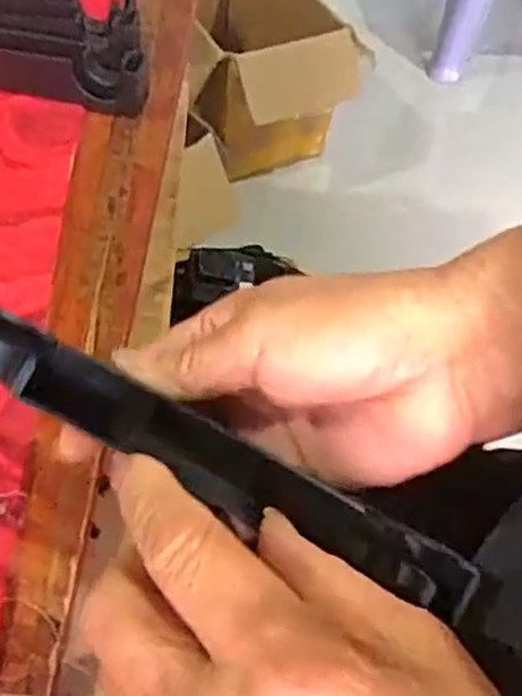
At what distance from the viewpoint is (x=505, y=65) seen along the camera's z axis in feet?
4.714

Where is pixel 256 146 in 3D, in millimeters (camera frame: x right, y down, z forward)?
(-7, -295, 1161)

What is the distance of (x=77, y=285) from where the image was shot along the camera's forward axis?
0.397 meters

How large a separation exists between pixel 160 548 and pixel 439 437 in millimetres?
105

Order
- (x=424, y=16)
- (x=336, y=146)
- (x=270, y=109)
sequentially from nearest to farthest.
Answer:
1. (x=270, y=109)
2. (x=336, y=146)
3. (x=424, y=16)

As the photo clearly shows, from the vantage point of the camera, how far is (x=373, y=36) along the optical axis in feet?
4.720

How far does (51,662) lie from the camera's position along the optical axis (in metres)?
0.288

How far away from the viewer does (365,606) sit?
21.3 cm

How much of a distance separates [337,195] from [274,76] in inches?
9.60

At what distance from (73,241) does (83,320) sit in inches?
1.96

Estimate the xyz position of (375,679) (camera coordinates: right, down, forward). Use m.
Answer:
(0.024, 0.071, 0.171)

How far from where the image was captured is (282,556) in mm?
228

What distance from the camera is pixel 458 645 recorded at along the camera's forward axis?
0.205 m

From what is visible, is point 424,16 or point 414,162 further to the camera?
point 424,16

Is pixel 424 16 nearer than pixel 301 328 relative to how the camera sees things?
No

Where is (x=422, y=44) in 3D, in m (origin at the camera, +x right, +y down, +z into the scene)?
(0.308, -0.578, 1.521)

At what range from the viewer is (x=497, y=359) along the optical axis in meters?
0.253

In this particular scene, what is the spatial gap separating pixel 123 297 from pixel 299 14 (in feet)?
2.981

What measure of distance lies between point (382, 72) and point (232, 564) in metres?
1.276

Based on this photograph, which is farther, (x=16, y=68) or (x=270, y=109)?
(x=270, y=109)

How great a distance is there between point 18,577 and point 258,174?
95.9 cm

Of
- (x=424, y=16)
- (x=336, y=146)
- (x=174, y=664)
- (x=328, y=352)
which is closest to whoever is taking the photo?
(x=174, y=664)

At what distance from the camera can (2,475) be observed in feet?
1.072
